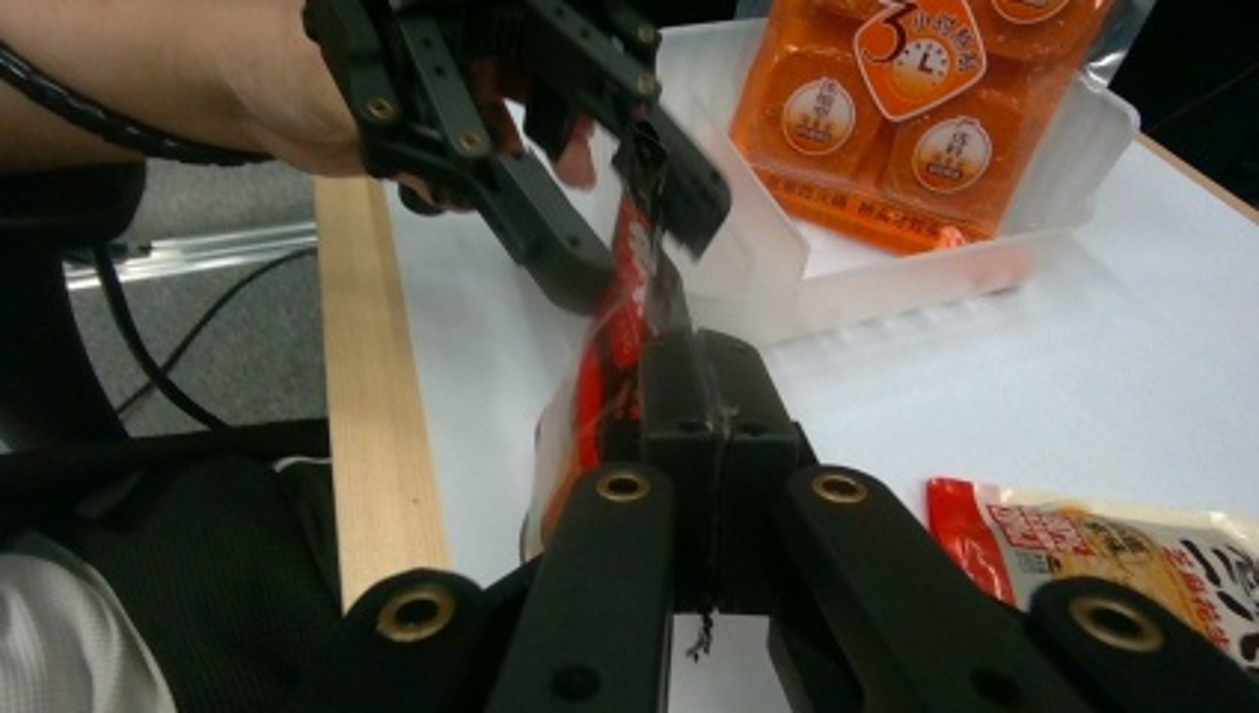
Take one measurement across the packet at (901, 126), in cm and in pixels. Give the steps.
Physical size: about 15.4 cm
Edge pixels: (731, 126), (1046, 126)
Size in pixels = 1046 - 731 = 315 px
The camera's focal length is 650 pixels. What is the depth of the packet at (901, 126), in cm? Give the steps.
Depth = focal length * physical size / size in pixels = 650 * 15.4 / 315 = 31.8 cm
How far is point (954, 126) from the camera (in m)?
0.31
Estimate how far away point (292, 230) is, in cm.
129.4
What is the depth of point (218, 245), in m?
1.26
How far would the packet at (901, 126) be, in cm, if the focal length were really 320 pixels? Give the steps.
Depth = focal length * physical size / size in pixels = 320 * 15.4 / 315 = 15.6 cm
